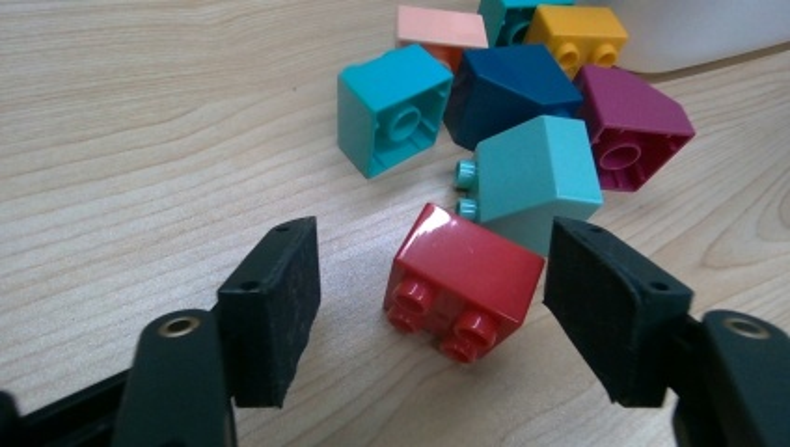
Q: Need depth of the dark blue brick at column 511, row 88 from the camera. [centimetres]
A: 12.7
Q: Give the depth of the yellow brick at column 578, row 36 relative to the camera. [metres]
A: 0.147
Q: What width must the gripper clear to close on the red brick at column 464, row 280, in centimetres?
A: 3.1
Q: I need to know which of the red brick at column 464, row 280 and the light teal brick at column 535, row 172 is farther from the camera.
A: light teal brick
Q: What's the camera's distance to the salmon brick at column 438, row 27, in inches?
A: 5.5
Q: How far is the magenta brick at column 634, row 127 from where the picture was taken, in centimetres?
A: 12.4
